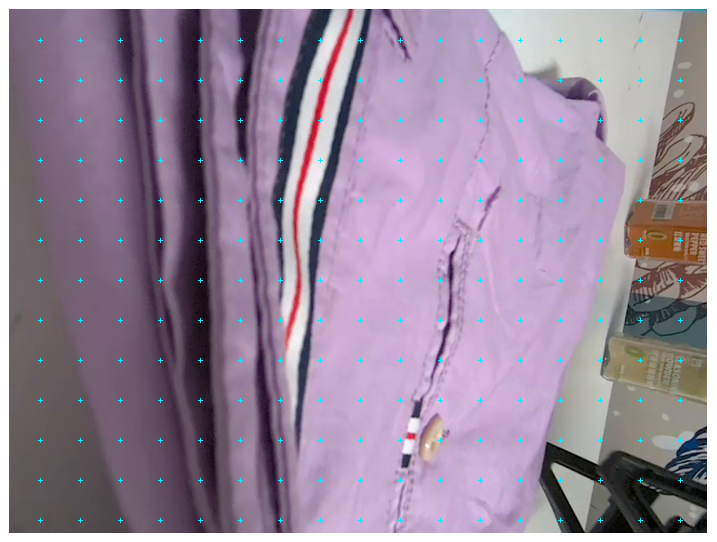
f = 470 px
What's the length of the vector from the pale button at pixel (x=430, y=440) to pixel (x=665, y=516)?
177 mm.
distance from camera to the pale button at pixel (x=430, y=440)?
180 mm.
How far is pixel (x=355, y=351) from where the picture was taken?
126 mm.
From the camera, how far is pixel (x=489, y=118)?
197 mm.
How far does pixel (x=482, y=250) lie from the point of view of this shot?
197 mm.
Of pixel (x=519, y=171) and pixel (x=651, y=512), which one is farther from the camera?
Pixel (x=651, y=512).
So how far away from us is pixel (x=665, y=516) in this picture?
285 mm.
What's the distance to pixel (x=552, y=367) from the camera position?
325 mm.
